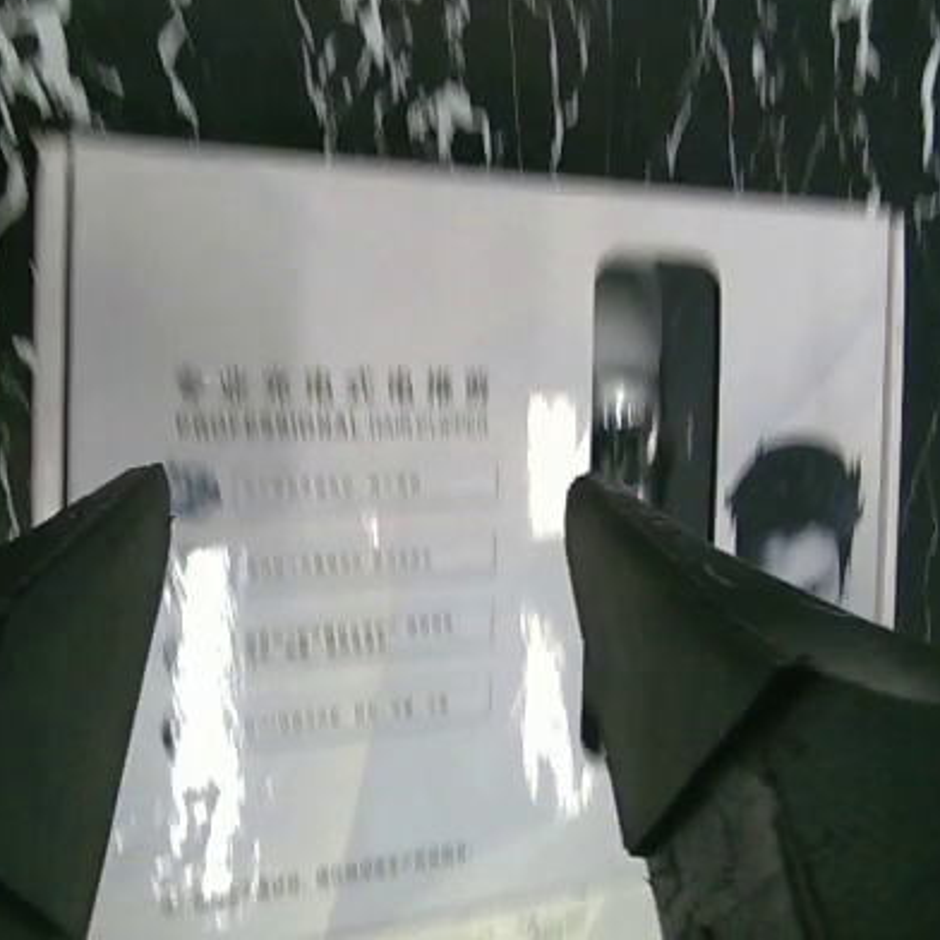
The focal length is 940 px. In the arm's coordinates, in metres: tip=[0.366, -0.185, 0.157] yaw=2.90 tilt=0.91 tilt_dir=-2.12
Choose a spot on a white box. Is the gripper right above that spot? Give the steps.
White box: at (356, 754)
Spot straight below the gripper: (238, 443)
Error right in the picture ~ 0.033 m
Error up in the picture ~ -0.083 m
Picture right, in the arm's axes = (cos(yaw), sin(yaw)) = (cos(2.90), sin(2.90)) = (-0.971, 0.239)
Picture up, in the arm's axes = (-sin(yaw), cos(yaw)) = (-0.239, -0.971)
Move = error right * picture right + error up * picture up = 0.033 * (-0.971, 0.239) + (-0.083) * (-0.239, -0.971) = (-0.012, 0.088) m
Goal = tip + move = (0.366, -0.185) + (-0.012, 0.088) = (0.354, -0.097) m
Length of the move = sqrt((-0.012)**2 + 0.088**2) = 0.089 m
Lined up (within 0.02 m)? 0.089 >= 0.02, so no
